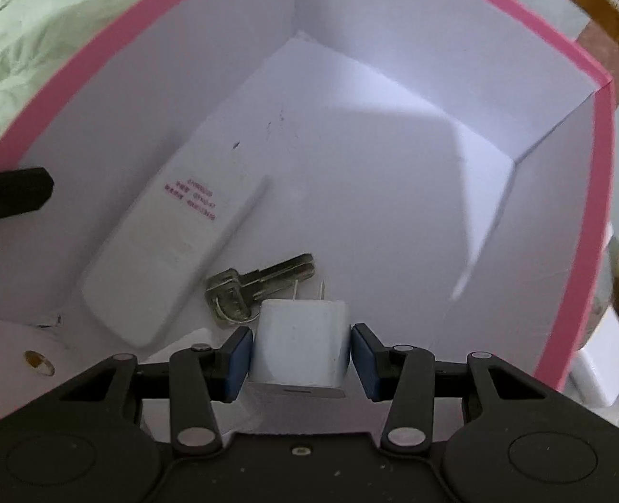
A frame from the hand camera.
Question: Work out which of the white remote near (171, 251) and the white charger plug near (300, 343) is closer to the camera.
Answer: white charger plug

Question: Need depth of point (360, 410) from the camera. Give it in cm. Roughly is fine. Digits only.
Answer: 18

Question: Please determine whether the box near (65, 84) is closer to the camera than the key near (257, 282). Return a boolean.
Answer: True

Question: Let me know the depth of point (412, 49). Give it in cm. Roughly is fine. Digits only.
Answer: 20

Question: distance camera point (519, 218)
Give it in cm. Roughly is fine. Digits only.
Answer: 18

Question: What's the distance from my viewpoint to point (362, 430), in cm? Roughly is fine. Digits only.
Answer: 17

